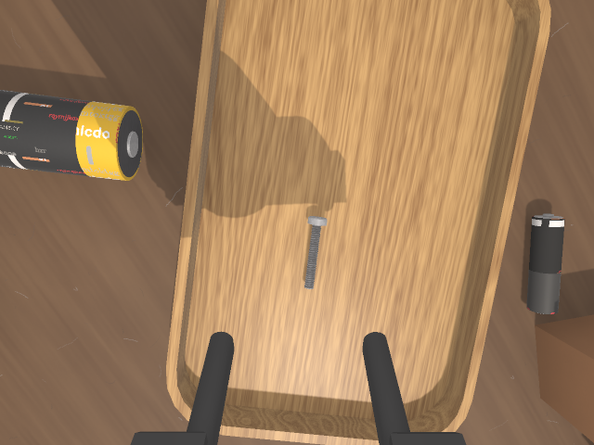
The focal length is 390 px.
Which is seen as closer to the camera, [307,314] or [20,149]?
[20,149]

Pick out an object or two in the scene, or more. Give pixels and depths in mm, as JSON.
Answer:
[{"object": "battery", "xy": [70, 135], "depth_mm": 157}, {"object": "tray", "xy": [388, 186], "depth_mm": 197}, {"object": "bolt", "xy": [314, 249], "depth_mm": 192}]

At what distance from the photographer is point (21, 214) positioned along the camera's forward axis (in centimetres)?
19.1

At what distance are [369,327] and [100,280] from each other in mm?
141

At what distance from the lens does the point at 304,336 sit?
0.205 meters

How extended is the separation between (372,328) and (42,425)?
0.598ft

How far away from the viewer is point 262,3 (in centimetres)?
18.3

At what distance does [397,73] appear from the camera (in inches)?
7.51

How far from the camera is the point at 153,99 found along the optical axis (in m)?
0.188

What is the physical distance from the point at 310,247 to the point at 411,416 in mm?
112

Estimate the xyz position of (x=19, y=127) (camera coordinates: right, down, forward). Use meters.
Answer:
(-0.111, -0.038, 0.155)

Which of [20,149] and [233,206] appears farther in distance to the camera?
[233,206]

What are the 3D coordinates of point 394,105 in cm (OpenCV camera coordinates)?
(4.9, -5.8, 19.2)

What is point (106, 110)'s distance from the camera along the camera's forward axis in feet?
0.529

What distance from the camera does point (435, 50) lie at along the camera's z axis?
19.0cm

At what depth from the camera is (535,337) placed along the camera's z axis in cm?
21.6

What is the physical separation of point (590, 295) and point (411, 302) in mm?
102
